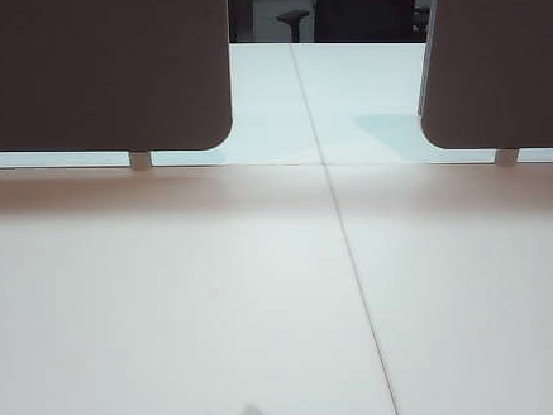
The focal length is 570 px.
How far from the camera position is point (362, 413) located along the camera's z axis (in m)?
0.307

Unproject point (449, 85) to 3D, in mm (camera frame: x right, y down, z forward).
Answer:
(175, -123, 587)

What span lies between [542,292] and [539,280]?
18 millimetres

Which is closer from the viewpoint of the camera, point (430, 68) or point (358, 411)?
point (358, 411)

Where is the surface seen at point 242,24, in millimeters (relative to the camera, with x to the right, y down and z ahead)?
(-202, -1080, 3476)

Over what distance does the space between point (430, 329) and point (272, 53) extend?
911mm

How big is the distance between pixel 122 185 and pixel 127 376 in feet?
0.949

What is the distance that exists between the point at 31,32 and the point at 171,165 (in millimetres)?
185

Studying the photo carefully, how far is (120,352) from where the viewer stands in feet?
1.155

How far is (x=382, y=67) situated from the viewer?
3.532 ft

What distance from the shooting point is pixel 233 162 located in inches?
25.40

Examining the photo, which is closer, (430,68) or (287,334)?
(287,334)

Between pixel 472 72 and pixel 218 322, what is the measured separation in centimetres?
37.4

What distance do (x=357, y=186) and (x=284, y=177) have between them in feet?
0.255

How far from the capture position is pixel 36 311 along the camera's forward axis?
391 millimetres

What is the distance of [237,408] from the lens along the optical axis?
1.016 feet

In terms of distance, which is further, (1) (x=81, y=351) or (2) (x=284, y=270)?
(2) (x=284, y=270)

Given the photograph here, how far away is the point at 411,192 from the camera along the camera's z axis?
1.870ft

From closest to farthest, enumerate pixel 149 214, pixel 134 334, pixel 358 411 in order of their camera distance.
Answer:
pixel 358 411 < pixel 134 334 < pixel 149 214

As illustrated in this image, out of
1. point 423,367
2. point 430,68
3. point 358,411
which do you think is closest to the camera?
point 358,411

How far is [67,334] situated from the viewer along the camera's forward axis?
368 mm

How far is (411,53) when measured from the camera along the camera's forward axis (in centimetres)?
118.8

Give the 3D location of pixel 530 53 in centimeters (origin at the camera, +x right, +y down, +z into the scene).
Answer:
(25.0, -15.0, 57.5)
